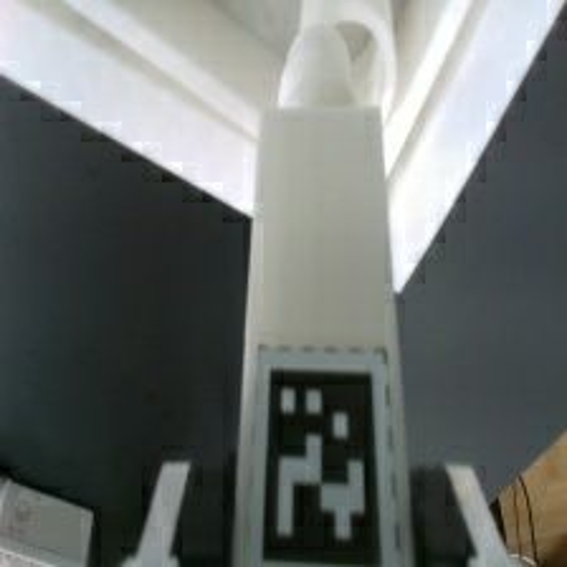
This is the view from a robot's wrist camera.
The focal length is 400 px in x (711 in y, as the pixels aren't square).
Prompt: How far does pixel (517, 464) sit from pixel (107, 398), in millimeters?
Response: 291 mm

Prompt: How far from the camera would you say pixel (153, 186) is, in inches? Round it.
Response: 8 in

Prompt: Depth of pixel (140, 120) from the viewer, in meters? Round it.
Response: 0.14 m

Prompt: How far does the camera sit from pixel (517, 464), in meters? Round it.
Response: 0.29 m

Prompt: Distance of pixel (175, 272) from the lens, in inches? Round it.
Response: 9 in

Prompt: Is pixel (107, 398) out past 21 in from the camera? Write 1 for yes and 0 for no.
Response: 0

